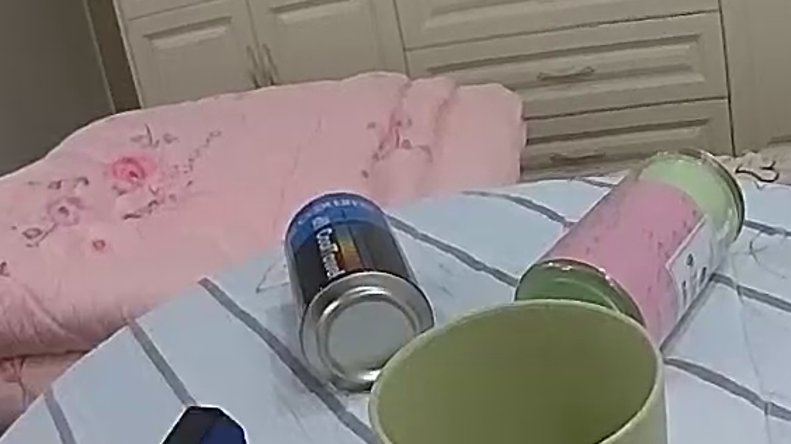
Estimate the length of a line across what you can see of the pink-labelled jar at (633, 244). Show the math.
Physical size ≈ 6.6 cm
Opposite edges: (594, 205), (693, 304)
Size in pixels = sqrt((693 - 594)^2 + (304 - 205)^2) = 140 px
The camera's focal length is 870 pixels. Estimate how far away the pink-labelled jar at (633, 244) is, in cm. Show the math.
Distance = focal length * physical size / size in pixels = 870 * 6.6 / 140 = 41.0 cm
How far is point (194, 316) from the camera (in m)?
0.511
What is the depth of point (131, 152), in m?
1.444
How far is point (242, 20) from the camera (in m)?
2.177
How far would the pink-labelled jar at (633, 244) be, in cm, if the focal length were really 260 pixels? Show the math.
Distance = focal length * physical size / size in pixels = 260 * 6.6 / 140 = 12.3 cm
